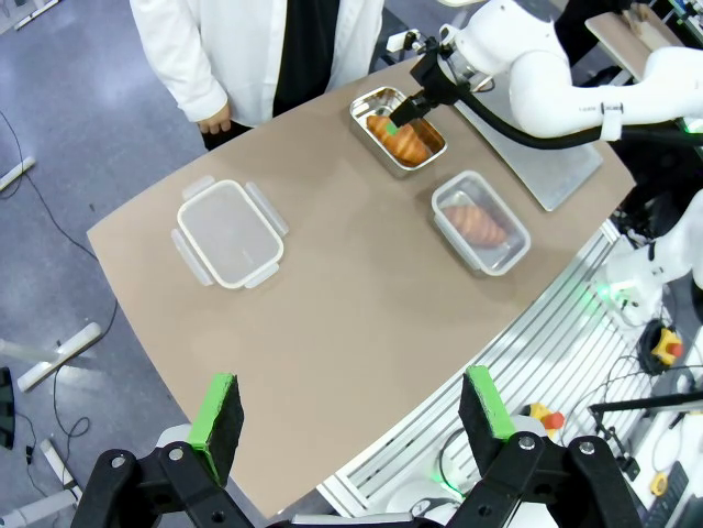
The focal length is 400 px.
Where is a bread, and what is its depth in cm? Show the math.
Position in the image: (472, 220)
Opposite edges: (456, 205), (495, 245)
Span in pixels = √((495 - 456)² + (245 - 205)²) = 56 px
Real span ≈ 10.9 cm
Distance = focal length · real span / span in pixels = 400 · 10.9 / 56 = 77.9 cm
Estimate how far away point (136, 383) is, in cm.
136.0
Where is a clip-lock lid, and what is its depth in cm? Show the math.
Position in the image: (223, 224)
Opposite edges: (198, 255), (261, 211)
Span in pixels = √((261 - 198)² + (255 - 211)²) = 77 px
Real span ≈ 13.4 cm
Distance = focal length · real span / span in pixels = 400 · 13.4 / 77 = 69.6 cm
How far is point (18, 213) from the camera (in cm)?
143.1
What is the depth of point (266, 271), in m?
0.66
